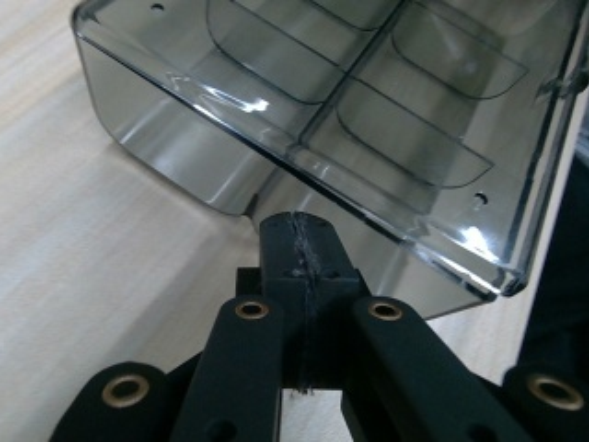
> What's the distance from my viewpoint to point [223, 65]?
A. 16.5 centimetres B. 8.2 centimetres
A
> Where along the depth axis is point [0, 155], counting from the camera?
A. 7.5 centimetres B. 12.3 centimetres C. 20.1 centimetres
B
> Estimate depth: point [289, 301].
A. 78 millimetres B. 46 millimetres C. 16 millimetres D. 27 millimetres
A
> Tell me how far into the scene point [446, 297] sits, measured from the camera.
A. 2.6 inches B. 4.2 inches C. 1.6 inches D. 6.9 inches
B
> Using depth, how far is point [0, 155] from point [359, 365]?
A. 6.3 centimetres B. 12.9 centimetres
B
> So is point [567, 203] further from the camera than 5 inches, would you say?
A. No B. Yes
B
